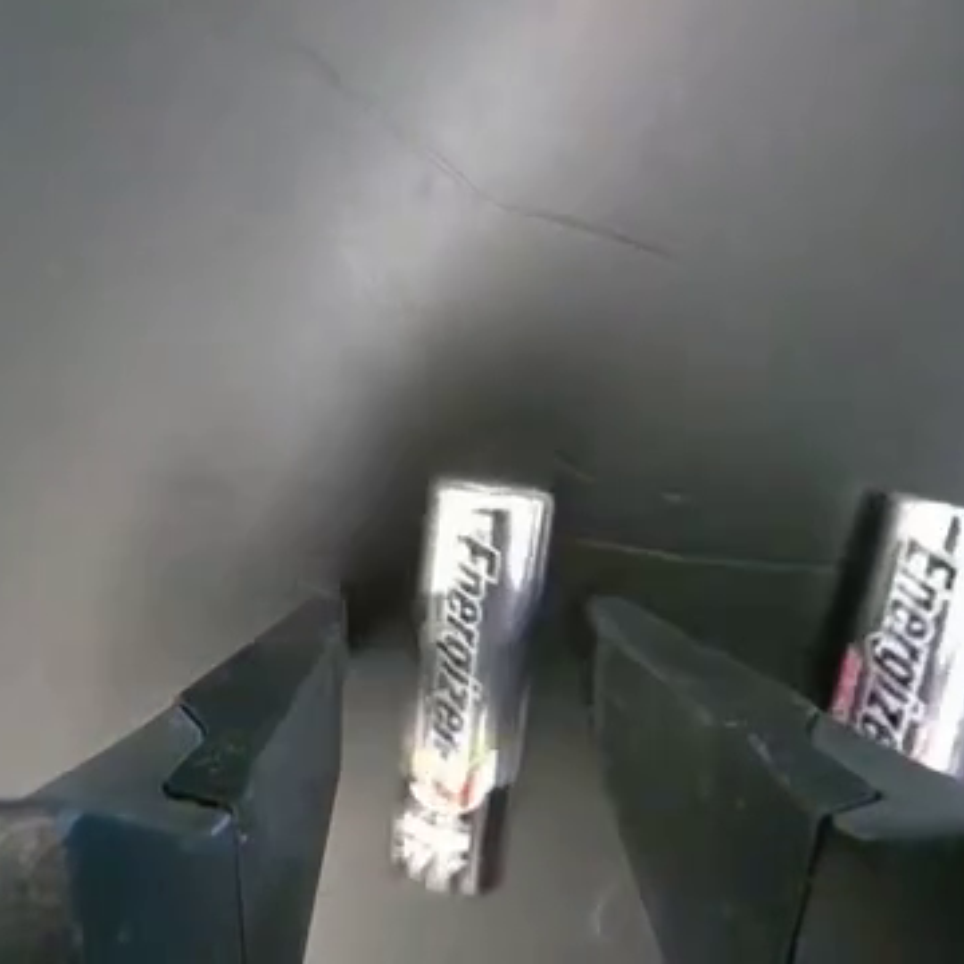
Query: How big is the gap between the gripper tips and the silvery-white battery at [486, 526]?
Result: 20 millimeters
